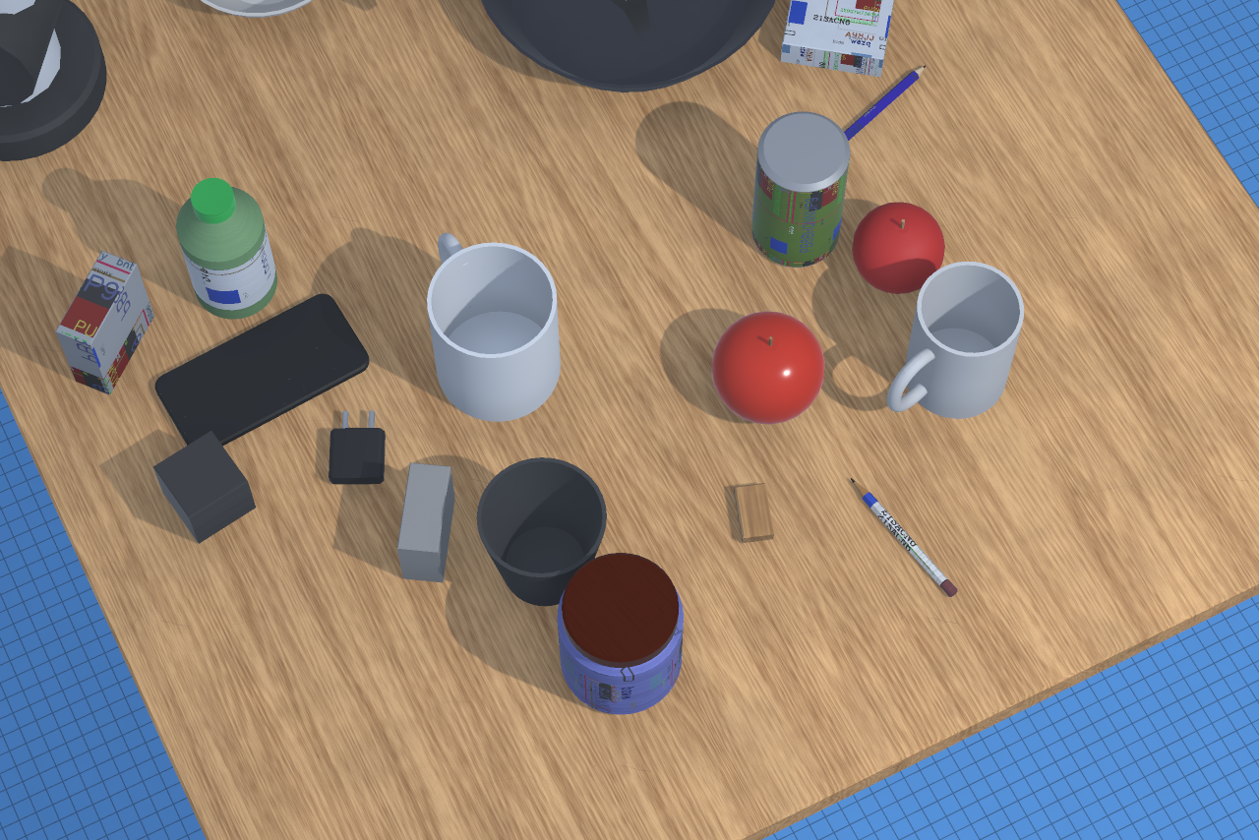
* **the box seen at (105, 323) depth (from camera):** 2.01 meters
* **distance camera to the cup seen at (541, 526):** 2.02 meters
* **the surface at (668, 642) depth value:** 1.89 meters
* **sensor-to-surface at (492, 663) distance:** 1.98 meters
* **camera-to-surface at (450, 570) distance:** 2.01 meters
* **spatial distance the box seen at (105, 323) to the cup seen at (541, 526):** 0.34 meters
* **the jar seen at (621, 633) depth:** 1.88 meters
